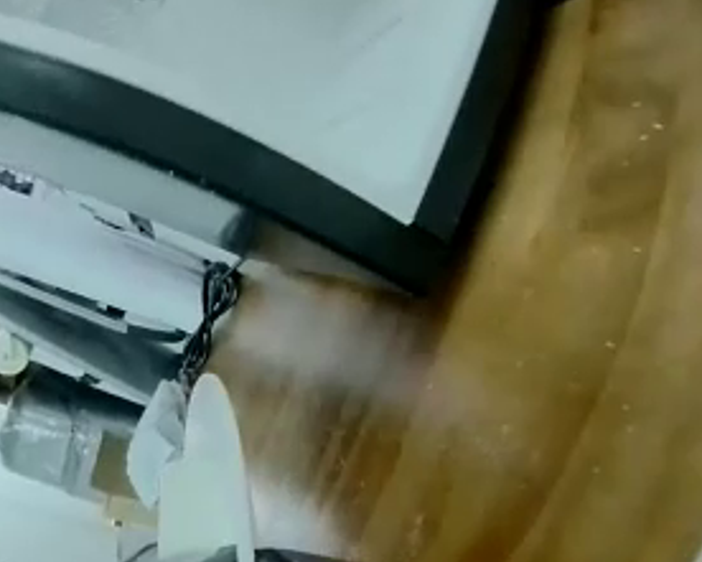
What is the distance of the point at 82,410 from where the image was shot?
2.088 meters

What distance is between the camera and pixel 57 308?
114.1 centimetres

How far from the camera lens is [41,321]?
3.423 feet

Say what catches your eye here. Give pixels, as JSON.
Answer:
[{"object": "plate", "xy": [209, 469]}]

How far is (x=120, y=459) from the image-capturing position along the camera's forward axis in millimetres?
1843

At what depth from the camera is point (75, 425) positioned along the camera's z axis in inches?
78.53

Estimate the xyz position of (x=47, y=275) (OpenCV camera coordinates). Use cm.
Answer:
(-111.1, -6.6, 114.8)

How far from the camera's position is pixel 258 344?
41.7 cm

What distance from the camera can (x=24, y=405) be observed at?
6.304ft

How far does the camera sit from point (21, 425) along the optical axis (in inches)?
72.30
